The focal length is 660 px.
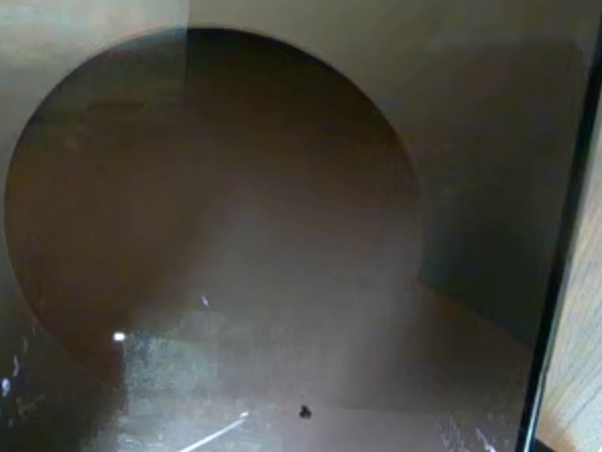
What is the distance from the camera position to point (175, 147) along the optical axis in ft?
0.24

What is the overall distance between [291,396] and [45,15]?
0.05m

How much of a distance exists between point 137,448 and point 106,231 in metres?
0.03

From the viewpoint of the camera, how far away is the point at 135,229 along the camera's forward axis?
7.6 cm

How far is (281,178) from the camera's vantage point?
7.4 cm

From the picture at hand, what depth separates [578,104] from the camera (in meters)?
0.07

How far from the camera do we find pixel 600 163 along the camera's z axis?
37.7cm

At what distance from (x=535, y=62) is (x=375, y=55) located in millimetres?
16

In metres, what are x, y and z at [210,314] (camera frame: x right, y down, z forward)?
(-0.011, 0.011, 0.079)

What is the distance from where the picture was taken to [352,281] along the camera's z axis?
78mm

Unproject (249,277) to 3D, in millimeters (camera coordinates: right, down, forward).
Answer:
(-6, 6, 77)

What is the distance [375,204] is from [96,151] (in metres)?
0.03

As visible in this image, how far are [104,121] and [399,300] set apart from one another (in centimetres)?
3.9

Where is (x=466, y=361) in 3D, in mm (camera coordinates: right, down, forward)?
(20, 17, 82)

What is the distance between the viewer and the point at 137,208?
75mm

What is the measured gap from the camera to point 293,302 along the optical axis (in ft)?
0.26

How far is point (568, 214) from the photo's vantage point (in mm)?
75
